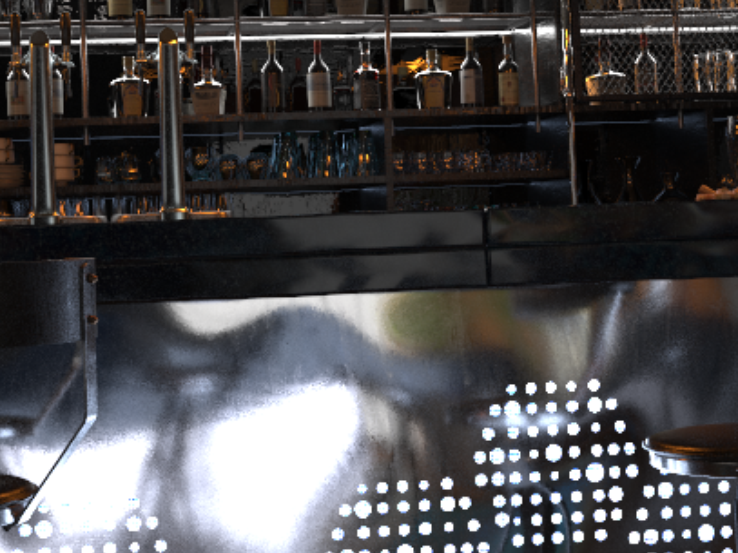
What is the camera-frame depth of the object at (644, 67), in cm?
632.3
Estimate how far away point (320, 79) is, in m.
6.098
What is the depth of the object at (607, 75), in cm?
628.1
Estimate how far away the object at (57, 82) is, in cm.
599.7
